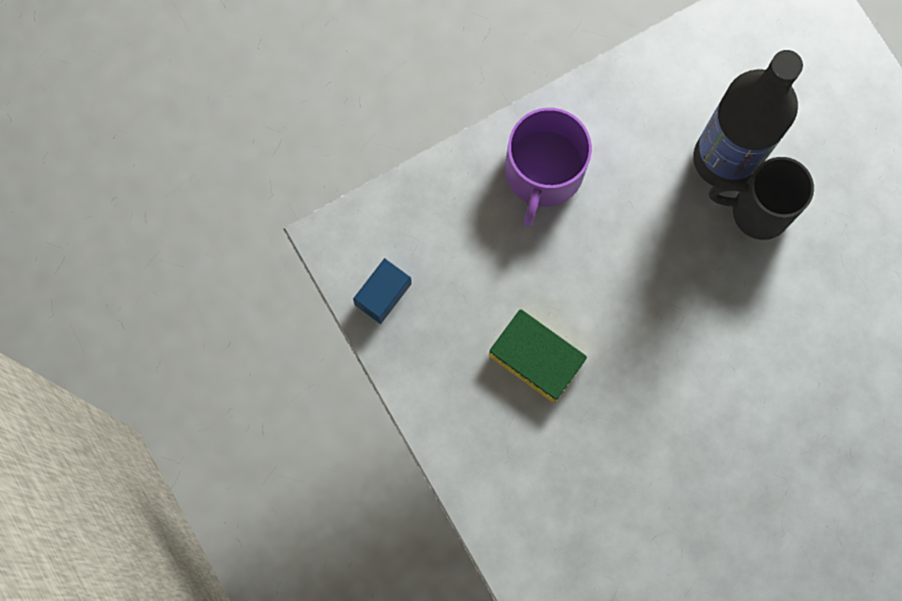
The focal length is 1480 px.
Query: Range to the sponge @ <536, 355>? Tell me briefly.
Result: 1.62 m or so.
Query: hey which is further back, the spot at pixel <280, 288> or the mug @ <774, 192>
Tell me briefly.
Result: The spot at pixel <280, 288> is more distant.
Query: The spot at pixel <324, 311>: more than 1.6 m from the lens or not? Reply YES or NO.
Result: YES
